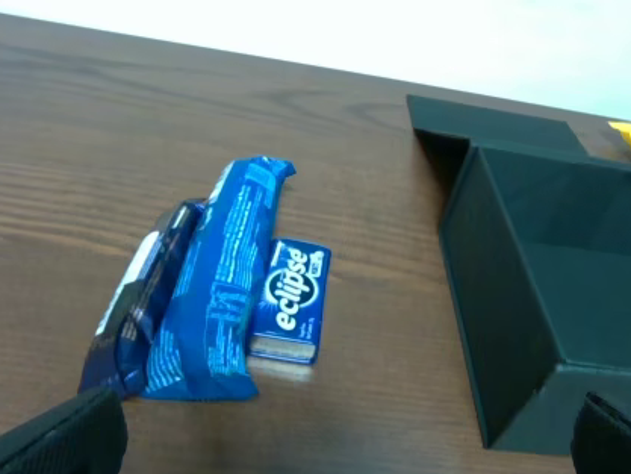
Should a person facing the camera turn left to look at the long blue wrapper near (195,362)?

no

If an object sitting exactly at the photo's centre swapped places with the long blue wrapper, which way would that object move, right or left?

left

